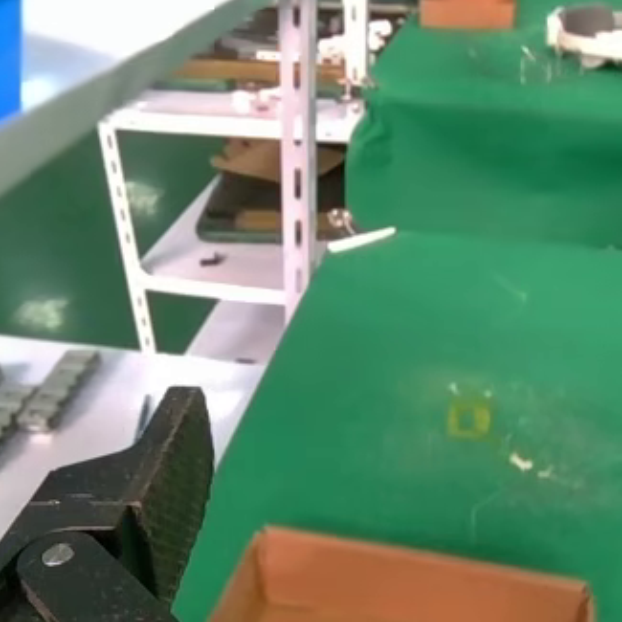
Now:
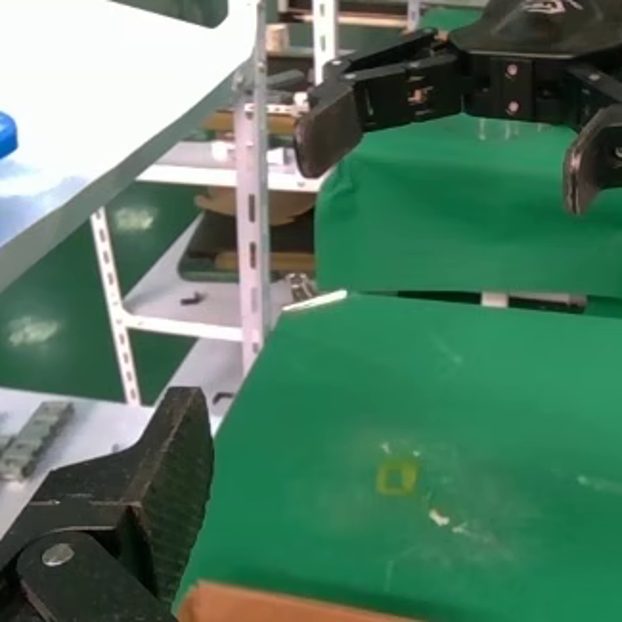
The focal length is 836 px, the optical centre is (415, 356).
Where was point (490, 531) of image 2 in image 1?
[580, 475]
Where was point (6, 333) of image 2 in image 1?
[18, 301]
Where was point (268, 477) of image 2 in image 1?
[327, 419]
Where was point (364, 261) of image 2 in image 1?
[404, 208]
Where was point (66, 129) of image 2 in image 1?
[105, 4]
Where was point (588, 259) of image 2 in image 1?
out of view
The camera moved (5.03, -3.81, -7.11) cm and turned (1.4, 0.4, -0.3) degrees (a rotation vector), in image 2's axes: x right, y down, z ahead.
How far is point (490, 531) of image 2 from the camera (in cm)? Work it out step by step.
In image 1: (580, 475)
Lens distortion: small
With the camera's turn undone = (580, 475) rotated by (-1.4, -0.4, 0.3) degrees = (574, 497)
Shift in x = 574 - 490 = 84 px
Pixels from centre = 574 - 415 = 159 px
Depth = (focal length * move right - pixels from centre * move ahead) / shift = (836 * 5.03 - 159 * (-7.11)) / 84 = (4205.08 - (-1130.49)) / 84 = 5335.57 / 84 = 63.5 cm
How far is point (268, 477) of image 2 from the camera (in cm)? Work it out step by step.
In image 1: (327, 419)
Lens distortion: small
With the camera's turn undone = (327, 419) rotated by (-1.4, -0.4, 0.3) degrees = (321, 439)
Shift in x = 321 - 268 = 53 px
Pixels from centre = 321 - 415 = -94 px
Depth = (focal length * move right - pixels from centre * move ahead) / shift = (836 * 5.03 - (-94) * (-7.11)) / 53 = (4205.08 - 668.34) / 53 = 3536.74 / 53 = 66.7 cm
